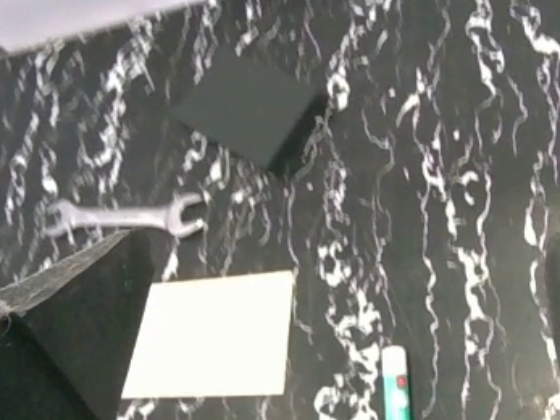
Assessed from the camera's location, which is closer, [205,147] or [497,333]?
[497,333]

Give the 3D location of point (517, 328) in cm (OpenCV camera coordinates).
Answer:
(19.1, 9.6, 54.9)

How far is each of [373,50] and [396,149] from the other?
128mm

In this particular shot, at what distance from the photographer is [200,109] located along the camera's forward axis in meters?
0.790

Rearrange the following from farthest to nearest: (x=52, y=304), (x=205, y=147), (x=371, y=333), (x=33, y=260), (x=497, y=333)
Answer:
(x=33, y=260) → (x=205, y=147) → (x=371, y=333) → (x=497, y=333) → (x=52, y=304)

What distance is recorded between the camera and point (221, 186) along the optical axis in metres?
0.764

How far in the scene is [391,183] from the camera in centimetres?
66.0

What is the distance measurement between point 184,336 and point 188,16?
0.419 m

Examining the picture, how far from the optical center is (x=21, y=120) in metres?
0.982

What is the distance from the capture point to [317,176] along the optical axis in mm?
706

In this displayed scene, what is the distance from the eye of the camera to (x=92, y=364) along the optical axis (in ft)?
0.415

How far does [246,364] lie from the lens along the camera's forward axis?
662 mm

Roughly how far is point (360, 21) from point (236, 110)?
168mm

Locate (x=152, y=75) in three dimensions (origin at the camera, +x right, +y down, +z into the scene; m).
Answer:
(-0.155, -0.169, 0.892)

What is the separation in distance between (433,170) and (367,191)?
0.068 m

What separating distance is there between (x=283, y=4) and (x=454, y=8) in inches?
8.69

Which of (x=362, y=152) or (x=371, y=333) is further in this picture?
(x=362, y=152)

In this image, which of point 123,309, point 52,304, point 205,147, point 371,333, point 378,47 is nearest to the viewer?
point 52,304

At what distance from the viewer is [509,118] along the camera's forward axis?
62.4 centimetres

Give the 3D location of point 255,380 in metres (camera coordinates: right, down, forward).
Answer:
(-0.019, 0.153, 0.651)

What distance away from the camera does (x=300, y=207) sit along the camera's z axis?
703mm

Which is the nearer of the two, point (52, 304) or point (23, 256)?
point (52, 304)

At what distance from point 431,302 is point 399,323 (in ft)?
0.110
